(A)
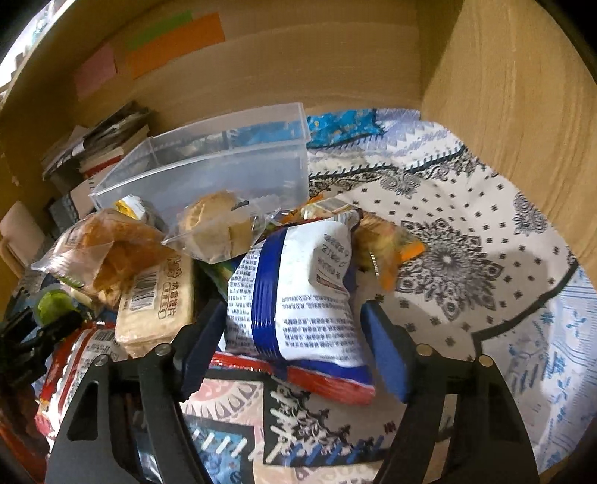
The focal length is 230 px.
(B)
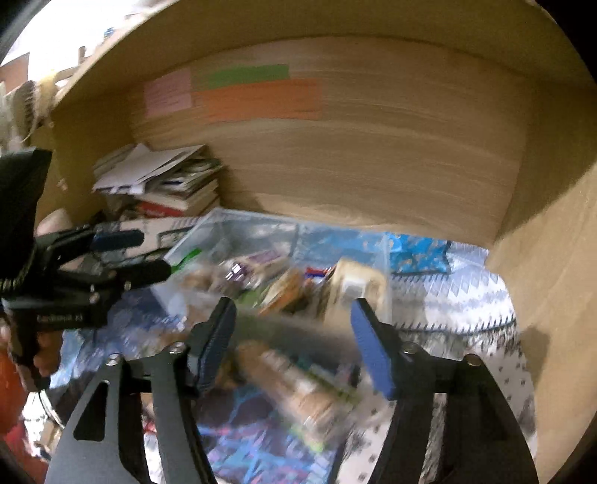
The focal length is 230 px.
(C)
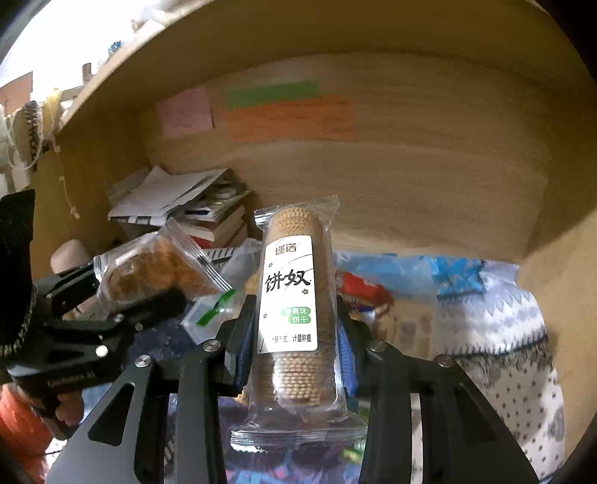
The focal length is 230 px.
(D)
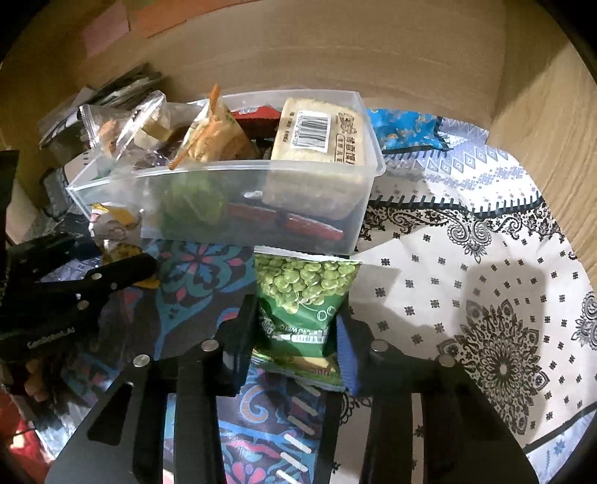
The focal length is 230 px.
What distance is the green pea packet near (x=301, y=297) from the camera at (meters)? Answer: 0.104 m
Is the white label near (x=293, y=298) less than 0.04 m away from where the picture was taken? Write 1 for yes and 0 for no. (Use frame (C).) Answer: 0
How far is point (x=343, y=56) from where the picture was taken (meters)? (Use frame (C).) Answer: 0.209 m
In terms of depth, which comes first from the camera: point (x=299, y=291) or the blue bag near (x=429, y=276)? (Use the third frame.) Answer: Point (x=299, y=291)
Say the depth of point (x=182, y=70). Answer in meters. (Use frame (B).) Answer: 0.290 m
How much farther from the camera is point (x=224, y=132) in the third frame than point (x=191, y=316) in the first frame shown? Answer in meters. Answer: 0.228 m
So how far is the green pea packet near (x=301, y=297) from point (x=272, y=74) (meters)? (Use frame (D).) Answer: 0.291 m
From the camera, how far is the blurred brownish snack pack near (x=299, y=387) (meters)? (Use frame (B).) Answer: 0.150 m
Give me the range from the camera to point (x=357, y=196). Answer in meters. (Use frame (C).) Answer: 0.322 m
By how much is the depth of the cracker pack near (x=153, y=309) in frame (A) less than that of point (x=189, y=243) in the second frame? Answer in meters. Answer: 0.171 m
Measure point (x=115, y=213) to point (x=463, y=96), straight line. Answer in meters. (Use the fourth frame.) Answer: 0.389 m
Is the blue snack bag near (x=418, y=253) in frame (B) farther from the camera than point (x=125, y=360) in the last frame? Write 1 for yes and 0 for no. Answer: 1
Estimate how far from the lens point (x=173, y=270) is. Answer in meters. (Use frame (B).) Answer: 0.254 m
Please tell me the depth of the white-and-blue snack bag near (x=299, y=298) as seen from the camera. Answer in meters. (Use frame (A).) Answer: 0.089 m
